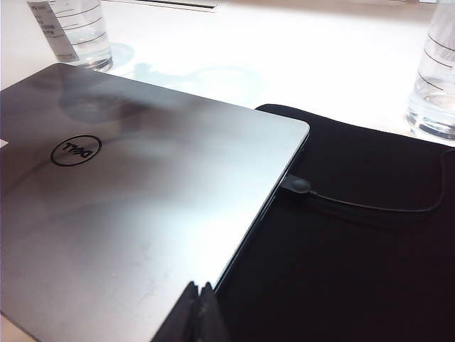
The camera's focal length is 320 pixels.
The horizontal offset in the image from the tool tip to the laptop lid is 6 centimeters left.
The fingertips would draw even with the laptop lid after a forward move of 13 centimeters.
